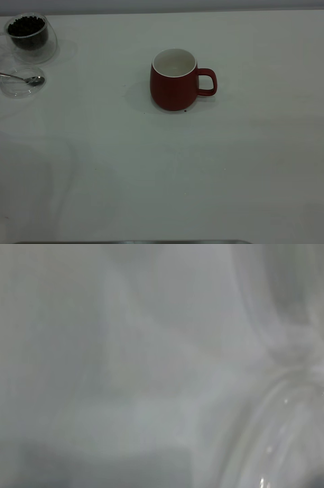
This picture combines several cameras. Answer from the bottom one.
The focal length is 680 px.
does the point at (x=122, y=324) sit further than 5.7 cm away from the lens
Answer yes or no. yes
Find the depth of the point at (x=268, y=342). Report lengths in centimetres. It's about 17.7 cm away.
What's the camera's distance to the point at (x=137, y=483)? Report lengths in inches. Close to 5.3 in.
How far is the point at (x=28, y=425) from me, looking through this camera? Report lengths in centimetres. That's 10.7 cm.
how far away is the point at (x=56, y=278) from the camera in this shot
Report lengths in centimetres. Maybe 11.0 cm.
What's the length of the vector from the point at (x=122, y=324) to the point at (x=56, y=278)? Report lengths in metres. Somewhere around 0.019 m.
